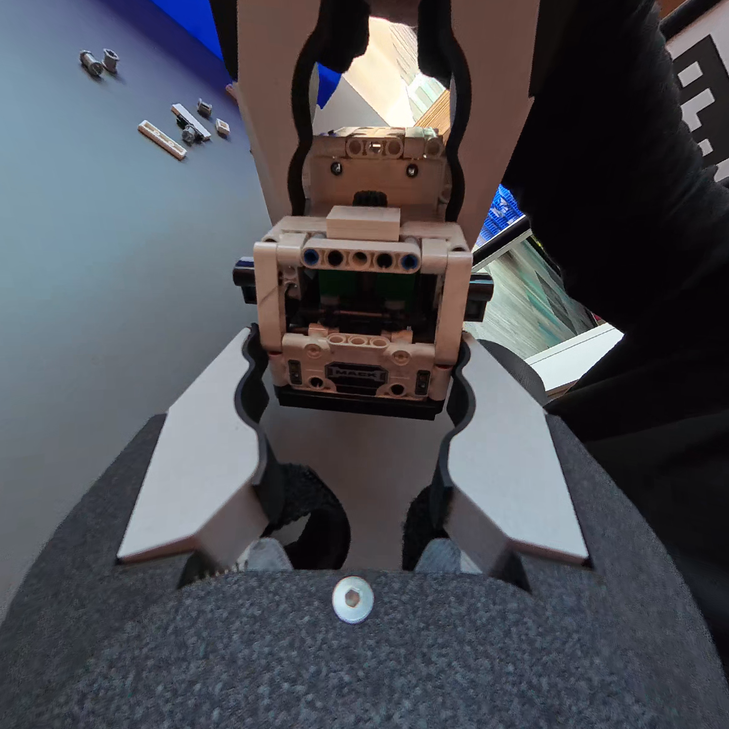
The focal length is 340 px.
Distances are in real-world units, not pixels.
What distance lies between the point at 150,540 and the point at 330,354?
78 millimetres

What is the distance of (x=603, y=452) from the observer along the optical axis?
407 millimetres

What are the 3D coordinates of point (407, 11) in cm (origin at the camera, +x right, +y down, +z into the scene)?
(1.7, -14.5, 13.9)

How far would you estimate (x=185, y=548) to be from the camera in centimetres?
6.0

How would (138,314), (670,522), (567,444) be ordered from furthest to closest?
(670,522) > (138,314) > (567,444)

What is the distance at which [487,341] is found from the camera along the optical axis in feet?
1.832

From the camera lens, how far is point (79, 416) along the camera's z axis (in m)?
0.115

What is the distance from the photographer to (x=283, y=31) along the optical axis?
101mm

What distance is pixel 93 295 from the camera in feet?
0.440

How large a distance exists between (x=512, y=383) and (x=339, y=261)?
67mm

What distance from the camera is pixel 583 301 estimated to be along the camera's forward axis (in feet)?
1.281

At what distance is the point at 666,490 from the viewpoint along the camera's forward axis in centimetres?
34.8

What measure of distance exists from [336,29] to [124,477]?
0.151 meters

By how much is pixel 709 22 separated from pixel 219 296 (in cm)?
68.9

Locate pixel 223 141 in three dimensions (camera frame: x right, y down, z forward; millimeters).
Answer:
(-99, -156, 233)

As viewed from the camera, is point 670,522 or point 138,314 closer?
point 138,314

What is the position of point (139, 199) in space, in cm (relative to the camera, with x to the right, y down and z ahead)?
(-11.4, -8.4, 16.7)

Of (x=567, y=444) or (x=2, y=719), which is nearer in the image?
(x=2, y=719)

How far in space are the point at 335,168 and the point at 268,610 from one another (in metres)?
0.153

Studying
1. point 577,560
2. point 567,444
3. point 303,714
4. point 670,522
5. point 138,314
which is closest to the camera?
point 303,714

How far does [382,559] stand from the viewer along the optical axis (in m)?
0.175

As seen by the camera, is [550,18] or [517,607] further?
[550,18]
